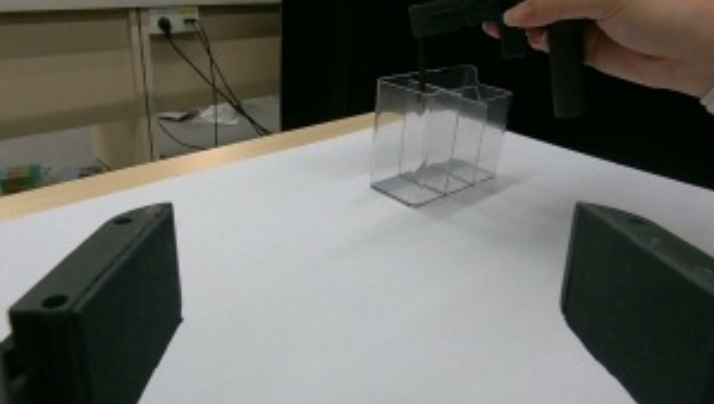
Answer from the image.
depth to the point at column 476, row 233: 0.42 metres
the point at column 79, row 323 distance from lens: 0.06 metres
nearer of the point at column 75, row 5 and the point at column 53, row 149: the point at column 75, row 5
farther item, the point at column 8, row 70 vs the point at column 187, row 44: the point at column 187, row 44
camera-to-point at column 144, row 37 distance: 1.52 metres
the point at column 187, row 44 / the point at column 476, row 233 distance: 1.43 metres
